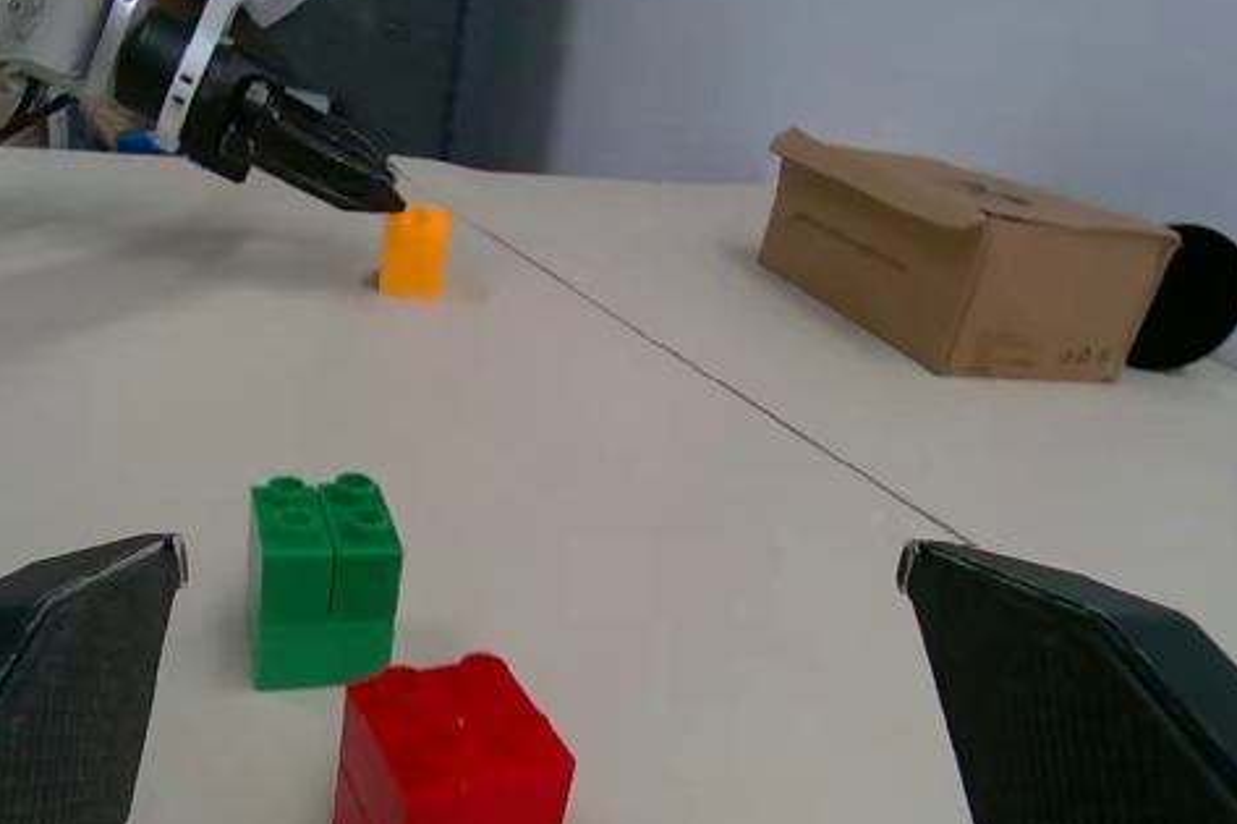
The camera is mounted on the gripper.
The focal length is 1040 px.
Point to the red cube, then give the depth in inches.
x=448, y=793, 6 inches
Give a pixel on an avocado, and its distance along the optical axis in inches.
not visible
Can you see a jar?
no
Does the orange-yellow cube stretch wider than 1.9 inches?
no
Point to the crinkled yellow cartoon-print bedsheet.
no crinkled yellow cartoon-print bedsheet in view
